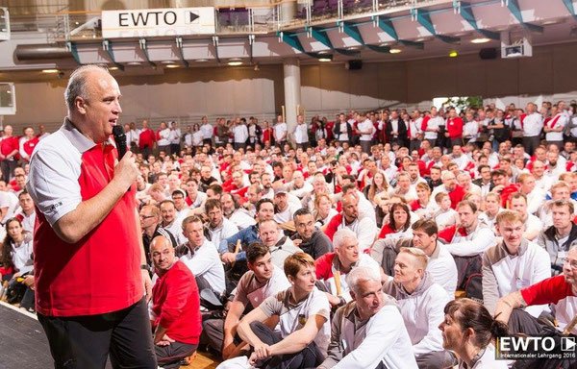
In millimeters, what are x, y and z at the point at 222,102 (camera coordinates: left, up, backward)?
(2253, 2812, -23297)

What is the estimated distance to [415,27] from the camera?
51.3 feet

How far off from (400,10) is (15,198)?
357 inches

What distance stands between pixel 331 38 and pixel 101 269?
16.4m

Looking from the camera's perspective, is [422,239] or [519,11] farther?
[519,11]

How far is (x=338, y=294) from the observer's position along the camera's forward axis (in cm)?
493

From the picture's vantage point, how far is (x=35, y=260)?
2.12 meters

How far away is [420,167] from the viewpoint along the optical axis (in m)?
12.6

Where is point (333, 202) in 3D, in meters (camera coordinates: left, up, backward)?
(-0.59, -0.23, -8.93)

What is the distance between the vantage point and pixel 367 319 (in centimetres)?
362

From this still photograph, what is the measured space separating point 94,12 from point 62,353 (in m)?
18.6

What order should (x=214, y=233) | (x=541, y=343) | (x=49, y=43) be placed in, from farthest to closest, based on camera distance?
(x=49, y=43) > (x=214, y=233) > (x=541, y=343)

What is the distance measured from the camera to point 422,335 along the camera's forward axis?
14.3ft

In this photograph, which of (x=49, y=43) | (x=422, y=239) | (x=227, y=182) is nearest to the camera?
(x=422, y=239)

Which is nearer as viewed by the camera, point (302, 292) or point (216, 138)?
point (302, 292)

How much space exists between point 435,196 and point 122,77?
55.8 ft

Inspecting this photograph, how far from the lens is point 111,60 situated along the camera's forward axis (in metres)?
19.2

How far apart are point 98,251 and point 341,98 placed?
72.4ft

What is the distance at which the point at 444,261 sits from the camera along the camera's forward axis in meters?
5.08

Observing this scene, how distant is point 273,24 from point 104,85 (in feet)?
56.2

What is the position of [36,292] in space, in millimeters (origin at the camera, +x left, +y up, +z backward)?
(793, -340, -2139)

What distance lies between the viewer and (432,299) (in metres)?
4.16

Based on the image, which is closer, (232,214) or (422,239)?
(422,239)
